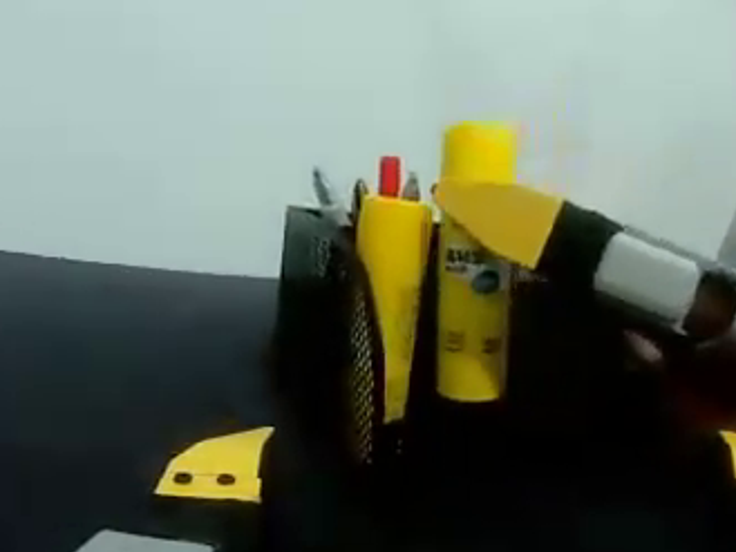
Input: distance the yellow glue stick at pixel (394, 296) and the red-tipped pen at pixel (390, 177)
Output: 5.0 cm
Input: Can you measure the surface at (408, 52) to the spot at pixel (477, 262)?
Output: 49.1 cm
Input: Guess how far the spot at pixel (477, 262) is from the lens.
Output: 17.9 cm
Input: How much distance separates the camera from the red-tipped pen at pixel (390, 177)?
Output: 19.8 cm
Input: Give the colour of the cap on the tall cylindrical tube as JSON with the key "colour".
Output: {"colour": "yellow"}
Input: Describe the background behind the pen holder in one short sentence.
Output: There is a plain, pale wall behind the pen holder.
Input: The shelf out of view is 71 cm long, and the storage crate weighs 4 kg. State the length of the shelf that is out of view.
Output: 71 cm
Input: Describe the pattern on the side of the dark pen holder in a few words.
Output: A mesh of small holes
